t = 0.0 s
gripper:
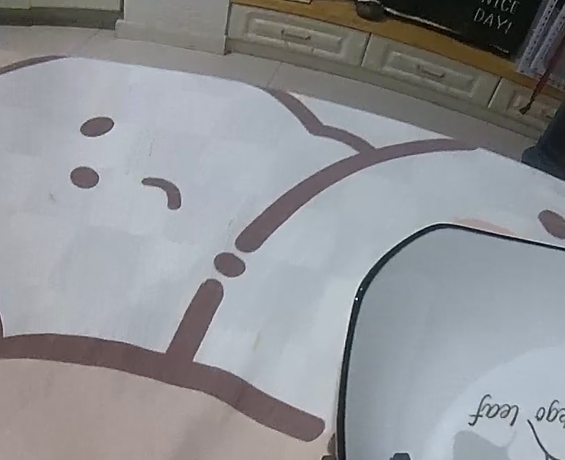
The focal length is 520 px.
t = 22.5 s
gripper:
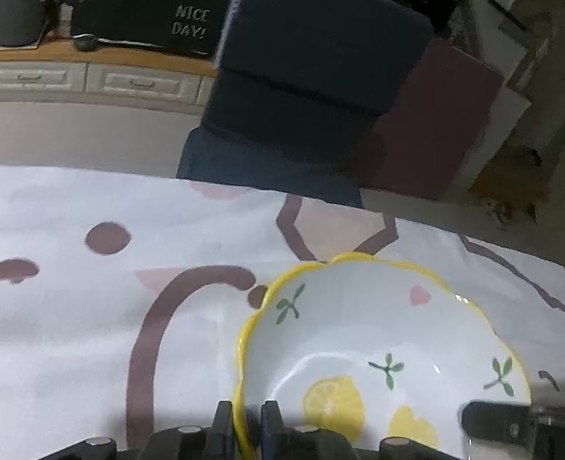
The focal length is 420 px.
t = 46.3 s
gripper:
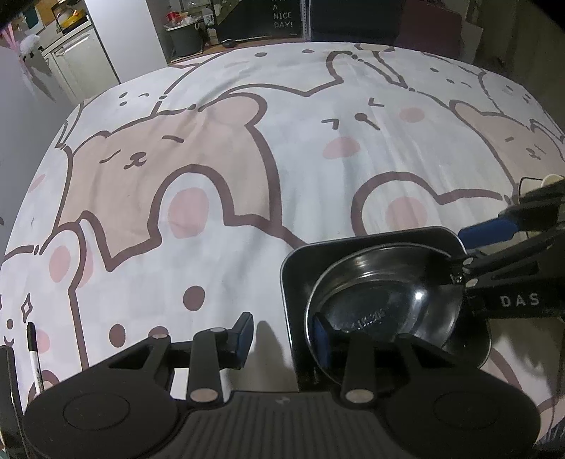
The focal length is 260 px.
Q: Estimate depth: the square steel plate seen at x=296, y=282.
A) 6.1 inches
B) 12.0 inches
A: A
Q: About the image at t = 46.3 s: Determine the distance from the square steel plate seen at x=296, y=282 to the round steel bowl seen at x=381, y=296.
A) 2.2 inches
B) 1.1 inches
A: A
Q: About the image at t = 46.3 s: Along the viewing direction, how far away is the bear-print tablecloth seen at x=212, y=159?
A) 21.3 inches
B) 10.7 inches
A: B
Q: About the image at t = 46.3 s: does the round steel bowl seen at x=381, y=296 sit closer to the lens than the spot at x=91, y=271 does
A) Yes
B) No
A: A
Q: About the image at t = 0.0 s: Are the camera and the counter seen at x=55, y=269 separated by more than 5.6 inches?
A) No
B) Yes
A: B
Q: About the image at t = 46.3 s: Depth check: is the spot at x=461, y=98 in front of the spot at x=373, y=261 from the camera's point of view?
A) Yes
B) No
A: B
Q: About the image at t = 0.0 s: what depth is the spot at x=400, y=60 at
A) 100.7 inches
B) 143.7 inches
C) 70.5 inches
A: C
